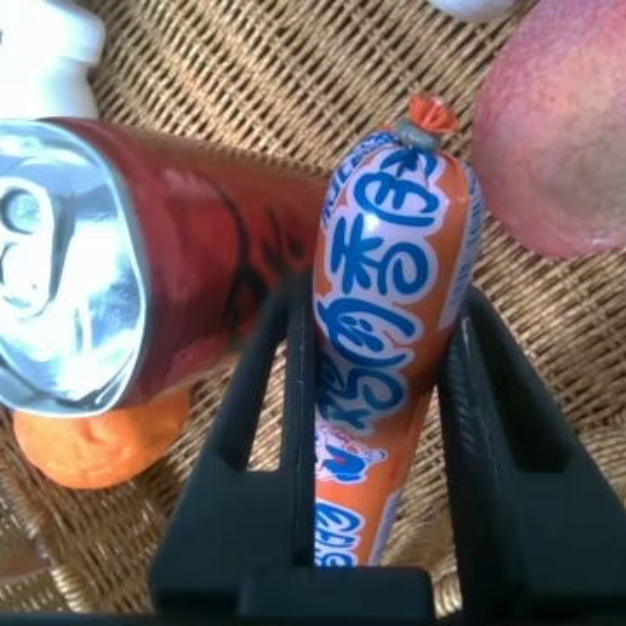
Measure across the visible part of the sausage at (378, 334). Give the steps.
Actual size ~ 2.5 cm
Opposite edges: (315, 324), (445, 345)
Apparent size = sqrt((445 - 315)**2 + (345 - 324)**2) = 132 px
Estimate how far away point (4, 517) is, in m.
0.335
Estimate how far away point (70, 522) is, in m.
0.265
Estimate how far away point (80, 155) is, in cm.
9.3
